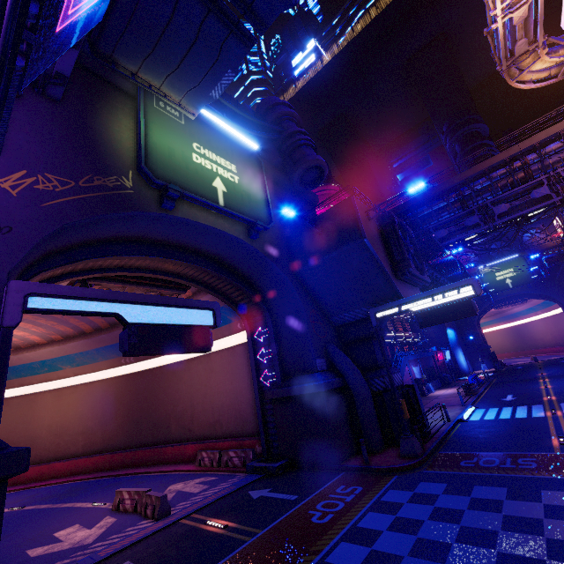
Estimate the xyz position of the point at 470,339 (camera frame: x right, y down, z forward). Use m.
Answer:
(36.32, 11.14, 54.44)

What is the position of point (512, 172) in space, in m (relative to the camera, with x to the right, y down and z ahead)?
(19.33, -9.20, 23.66)

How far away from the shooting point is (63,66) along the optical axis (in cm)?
921

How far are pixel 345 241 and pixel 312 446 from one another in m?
11.3

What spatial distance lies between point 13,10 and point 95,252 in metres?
9.00

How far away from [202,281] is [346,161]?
244 feet

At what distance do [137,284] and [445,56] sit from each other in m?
80.5

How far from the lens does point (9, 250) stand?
7.68 metres

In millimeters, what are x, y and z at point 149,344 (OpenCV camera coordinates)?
(-3520, 1649, 7484)

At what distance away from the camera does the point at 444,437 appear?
15703 mm

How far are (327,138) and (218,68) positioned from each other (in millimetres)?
77206

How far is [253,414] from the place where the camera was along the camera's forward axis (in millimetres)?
19391

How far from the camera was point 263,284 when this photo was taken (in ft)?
59.2

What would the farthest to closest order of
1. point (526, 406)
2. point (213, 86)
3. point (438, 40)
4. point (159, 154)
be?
point (438, 40)
point (526, 406)
point (159, 154)
point (213, 86)

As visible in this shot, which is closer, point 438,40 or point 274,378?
point 274,378

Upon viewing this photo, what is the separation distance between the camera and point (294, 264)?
1791 centimetres

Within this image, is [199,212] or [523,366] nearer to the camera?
[199,212]

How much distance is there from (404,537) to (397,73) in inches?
3372

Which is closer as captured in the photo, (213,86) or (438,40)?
(213,86)

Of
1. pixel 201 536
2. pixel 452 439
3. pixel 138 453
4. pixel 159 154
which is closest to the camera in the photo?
pixel 201 536

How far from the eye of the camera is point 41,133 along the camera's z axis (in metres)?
9.38

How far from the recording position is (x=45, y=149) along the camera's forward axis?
30.5 ft

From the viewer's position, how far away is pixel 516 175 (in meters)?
24.6
